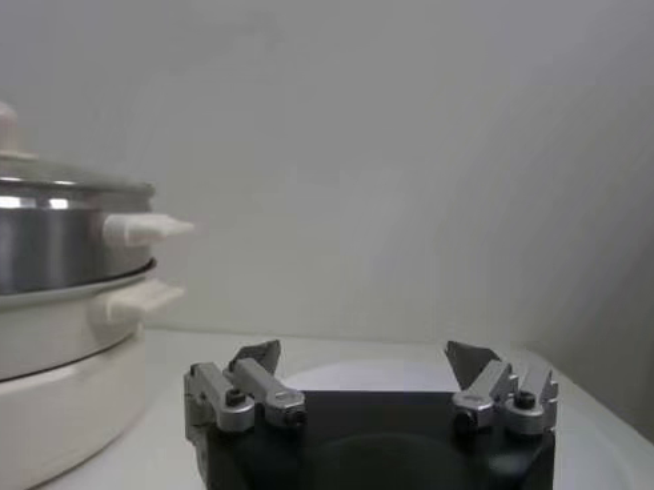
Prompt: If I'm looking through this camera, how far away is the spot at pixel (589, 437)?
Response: 0.382 m

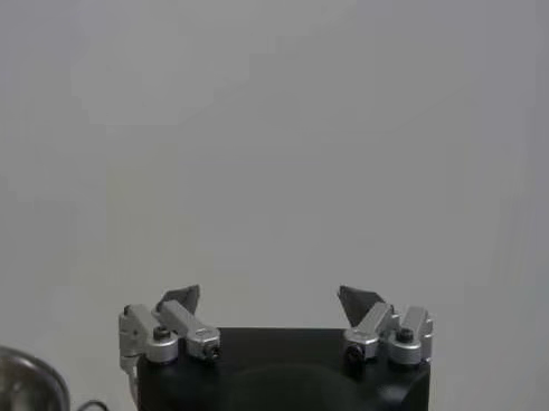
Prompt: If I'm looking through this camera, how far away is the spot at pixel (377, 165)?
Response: 0.423 m

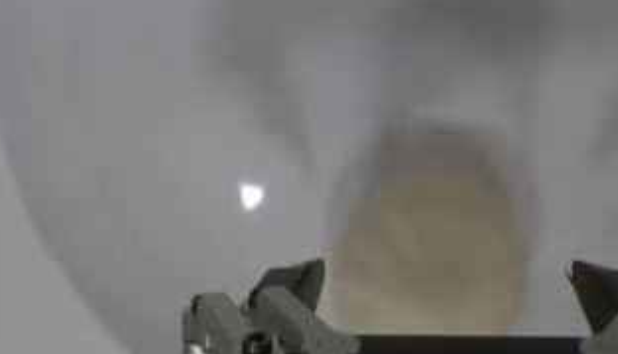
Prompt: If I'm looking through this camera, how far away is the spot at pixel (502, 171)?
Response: 0.268 m

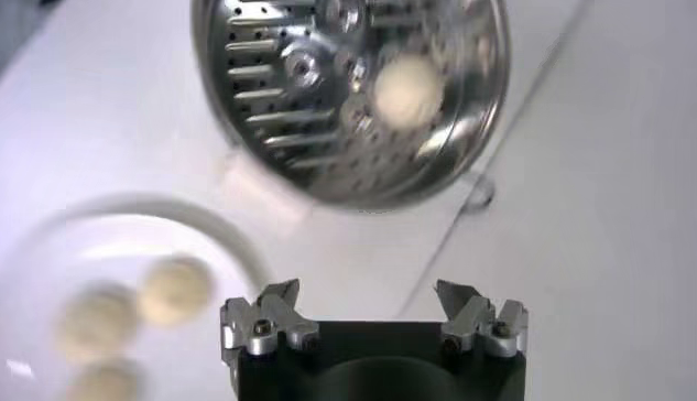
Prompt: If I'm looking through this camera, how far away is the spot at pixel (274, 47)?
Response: 0.360 m

